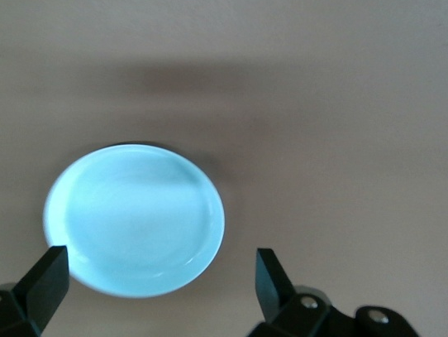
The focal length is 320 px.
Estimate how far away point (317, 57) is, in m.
0.301
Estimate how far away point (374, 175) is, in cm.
34.2
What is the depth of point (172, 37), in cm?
29.2
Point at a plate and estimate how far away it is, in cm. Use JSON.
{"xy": [135, 212], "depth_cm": 34.6}
